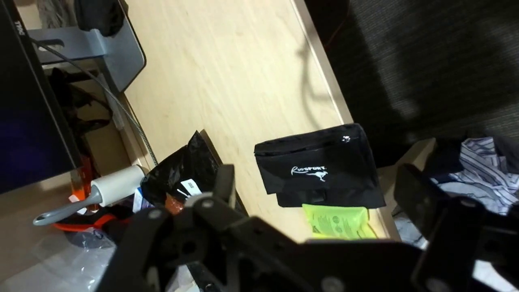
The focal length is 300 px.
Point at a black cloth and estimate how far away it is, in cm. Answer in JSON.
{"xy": [318, 151], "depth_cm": 35.6}
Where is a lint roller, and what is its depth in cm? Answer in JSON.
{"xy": [119, 185], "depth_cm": 69.1}
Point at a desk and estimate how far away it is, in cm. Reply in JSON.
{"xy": [226, 72], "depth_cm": 46.1}
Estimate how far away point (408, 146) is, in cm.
106.9
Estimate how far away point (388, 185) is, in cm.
73.0
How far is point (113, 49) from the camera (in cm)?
65.8
